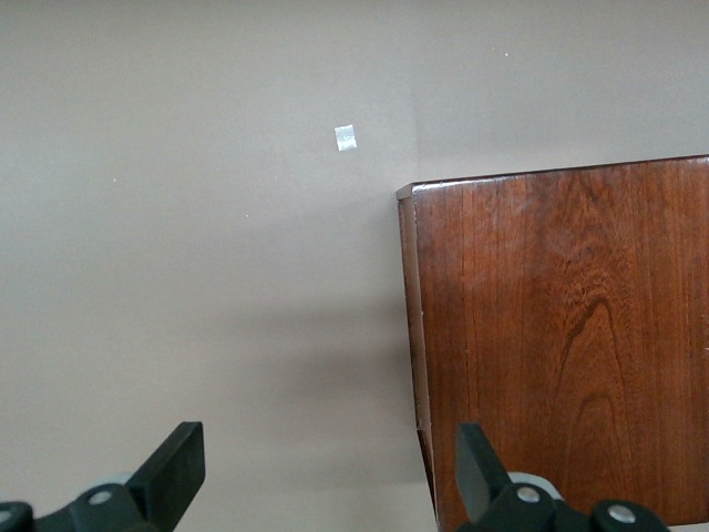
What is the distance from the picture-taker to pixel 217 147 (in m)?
0.559

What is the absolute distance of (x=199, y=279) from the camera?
58.5 cm

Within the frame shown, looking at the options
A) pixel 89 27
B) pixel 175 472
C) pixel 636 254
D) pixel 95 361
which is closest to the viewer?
pixel 175 472

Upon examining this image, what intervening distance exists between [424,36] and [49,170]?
1.711 feet

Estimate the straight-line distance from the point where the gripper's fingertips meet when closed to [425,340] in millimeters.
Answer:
227

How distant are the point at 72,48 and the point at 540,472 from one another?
72.8cm

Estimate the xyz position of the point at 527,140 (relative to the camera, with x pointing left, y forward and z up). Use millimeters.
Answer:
(-220, 553, 169)

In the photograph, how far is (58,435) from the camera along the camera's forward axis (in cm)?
62.1

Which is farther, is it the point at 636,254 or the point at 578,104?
the point at 578,104

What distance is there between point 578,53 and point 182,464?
0.621 meters

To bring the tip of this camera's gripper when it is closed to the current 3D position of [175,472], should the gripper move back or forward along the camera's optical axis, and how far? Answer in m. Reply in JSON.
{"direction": "back", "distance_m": 0.035}

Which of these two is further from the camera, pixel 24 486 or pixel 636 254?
pixel 24 486

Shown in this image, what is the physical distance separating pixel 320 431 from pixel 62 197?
477mm

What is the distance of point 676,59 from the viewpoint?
0.535m

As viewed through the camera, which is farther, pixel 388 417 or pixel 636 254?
pixel 388 417

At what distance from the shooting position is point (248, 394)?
60.7 centimetres

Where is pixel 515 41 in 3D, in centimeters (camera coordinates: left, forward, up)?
(-19.8, 53.6, 28.8)

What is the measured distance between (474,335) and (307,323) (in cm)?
27.4

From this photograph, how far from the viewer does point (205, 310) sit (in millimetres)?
591

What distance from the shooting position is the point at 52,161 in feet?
1.853

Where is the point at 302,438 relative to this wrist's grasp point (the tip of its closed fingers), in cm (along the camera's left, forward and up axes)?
(6.9, 45.1, -17.8)

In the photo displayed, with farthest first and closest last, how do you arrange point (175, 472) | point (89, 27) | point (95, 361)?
point (95, 361) > point (89, 27) > point (175, 472)

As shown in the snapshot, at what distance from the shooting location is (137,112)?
1.817ft

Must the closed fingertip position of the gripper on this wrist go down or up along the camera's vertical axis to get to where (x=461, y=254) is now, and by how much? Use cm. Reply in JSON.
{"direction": "up", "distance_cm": 7.6}

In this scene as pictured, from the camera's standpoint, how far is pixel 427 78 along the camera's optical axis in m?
0.544

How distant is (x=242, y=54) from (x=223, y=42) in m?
0.028

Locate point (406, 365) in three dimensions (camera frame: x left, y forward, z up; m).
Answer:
(-0.067, 0.596, -0.131)
